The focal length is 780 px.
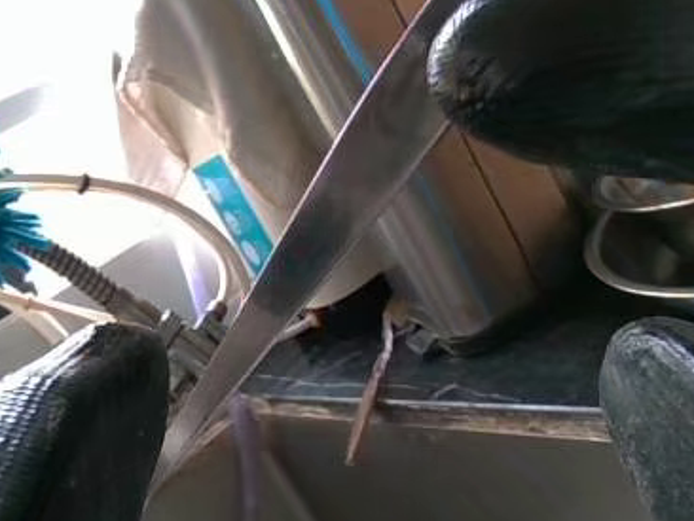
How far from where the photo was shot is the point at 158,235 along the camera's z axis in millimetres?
565

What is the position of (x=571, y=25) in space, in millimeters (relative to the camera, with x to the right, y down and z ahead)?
(25, -26, 84)

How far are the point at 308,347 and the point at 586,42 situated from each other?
0.47 metres

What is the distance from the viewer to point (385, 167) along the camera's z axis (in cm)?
11.1

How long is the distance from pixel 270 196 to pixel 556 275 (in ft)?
0.58

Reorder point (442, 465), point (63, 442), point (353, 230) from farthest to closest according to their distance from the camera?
point (442, 465) > point (353, 230) > point (63, 442)

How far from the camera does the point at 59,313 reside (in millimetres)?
506

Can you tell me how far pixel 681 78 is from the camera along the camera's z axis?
0.253ft

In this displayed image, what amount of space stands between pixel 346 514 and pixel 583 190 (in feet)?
0.85

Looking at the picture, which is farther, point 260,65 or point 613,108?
point 260,65

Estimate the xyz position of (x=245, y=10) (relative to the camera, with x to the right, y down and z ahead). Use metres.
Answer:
(-0.052, -0.127, 0.392)

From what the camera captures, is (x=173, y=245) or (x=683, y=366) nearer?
(x=683, y=366)

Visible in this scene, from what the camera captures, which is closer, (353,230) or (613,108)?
(613,108)

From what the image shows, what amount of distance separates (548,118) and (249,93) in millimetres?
375

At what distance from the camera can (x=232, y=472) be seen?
0.52m

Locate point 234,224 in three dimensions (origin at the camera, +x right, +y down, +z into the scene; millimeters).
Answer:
(-77, -24, 518)

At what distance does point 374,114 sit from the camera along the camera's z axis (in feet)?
0.35

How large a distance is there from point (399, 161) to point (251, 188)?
0.36 m

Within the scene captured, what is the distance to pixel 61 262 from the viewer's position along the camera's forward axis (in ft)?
1.20

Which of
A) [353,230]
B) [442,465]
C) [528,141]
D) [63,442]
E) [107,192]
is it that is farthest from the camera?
[107,192]

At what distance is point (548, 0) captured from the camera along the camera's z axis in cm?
8.6

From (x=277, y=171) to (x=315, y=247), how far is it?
0.34 m

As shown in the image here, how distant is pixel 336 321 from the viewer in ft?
1.74
